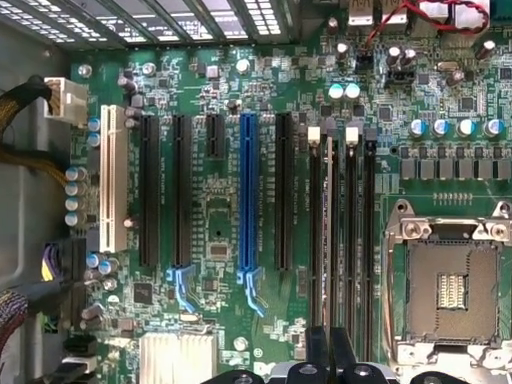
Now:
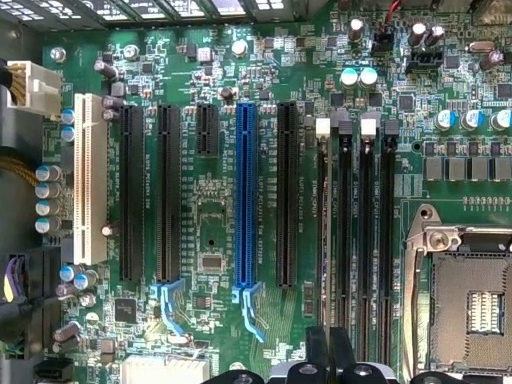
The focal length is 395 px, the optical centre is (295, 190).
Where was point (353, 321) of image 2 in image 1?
[340, 300]
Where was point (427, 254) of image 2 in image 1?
[403, 242]
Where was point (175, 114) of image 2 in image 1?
[187, 122]
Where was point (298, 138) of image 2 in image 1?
[293, 143]
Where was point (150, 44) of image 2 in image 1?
[165, 62]
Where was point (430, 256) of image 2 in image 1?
[405, 243]
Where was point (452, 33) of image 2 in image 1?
[423, 54]
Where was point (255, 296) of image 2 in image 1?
[256, 279]
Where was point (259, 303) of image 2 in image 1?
[260, 285]
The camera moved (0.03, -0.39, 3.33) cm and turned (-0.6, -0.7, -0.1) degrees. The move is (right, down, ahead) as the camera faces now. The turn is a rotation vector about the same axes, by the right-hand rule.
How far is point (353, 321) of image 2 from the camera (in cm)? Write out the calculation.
Same point in image 1: (340, 300)
Lens distortion: small
Without the rotation = (340, 300) rotated by (0.6, 0.7, 0.1) degrees = (345, 296)
Disparity in y = 296 - 321 = -25 px
Pixels from centre = 296 - 190 = 106 px
Depth = (focal length * move down - pixels from centre * move ahead) / disparity = (395 * (-0.39) - 106 * 3.33) / (-25) = (-154.05 - 352.98) / (-25) = -507.03 / (-25) = 20.3 cm
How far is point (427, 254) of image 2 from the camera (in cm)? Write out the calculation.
Same point in image 1: (403, 242)
Lens distortion: small
Without the rotation = (403, 242) rotated by (0.6, 0.7, 0.1) degrees = (408, 238)
Disparity in x = 408 - 427 = -19 px
Pixels from centre = 408 - 295 = 113 px
Depth = (focal length * move right - pixels from centre * move ahead) / disparity = (395 * 0.03 - 113 * 3.33) / (-19) = (11.85 - 376.29) / (-19) = -364.44 / (-19) = 19.2 cm
